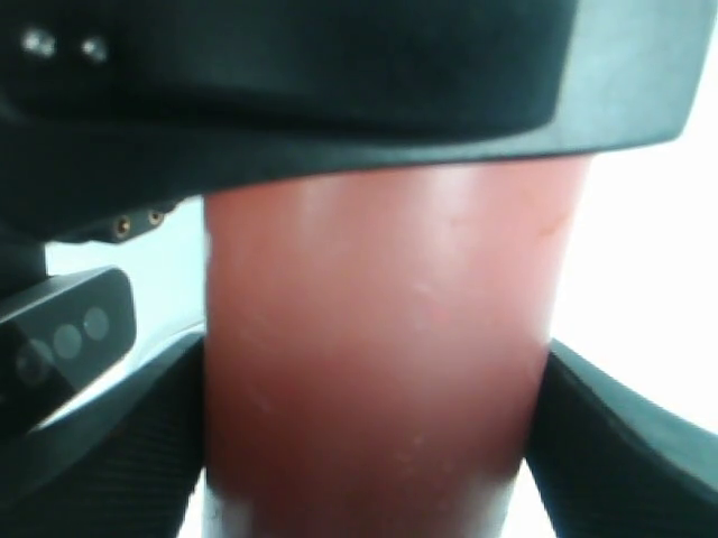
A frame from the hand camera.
Question: Work out how much the end effector should move sideways and vertically to point at the bottle at x=381, y=314. Don't use digits.
Answer: right one millimetre / up forty millimetres

Question: Could you estimate how far the bottle at x=381, y=314 is from the camera? Don't use digits.
Answer: seventy-two millimetres

